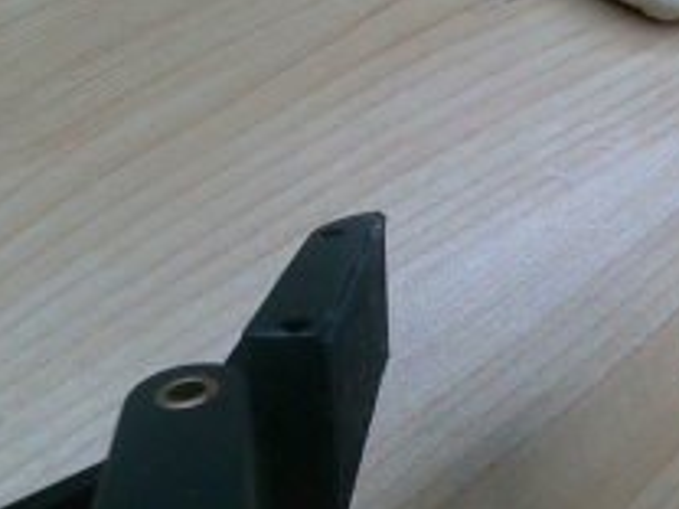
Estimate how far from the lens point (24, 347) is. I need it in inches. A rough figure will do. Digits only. 6
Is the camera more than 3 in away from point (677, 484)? yes
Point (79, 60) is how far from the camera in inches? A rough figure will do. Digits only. 8
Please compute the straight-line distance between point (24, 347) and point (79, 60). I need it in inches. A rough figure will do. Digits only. 3
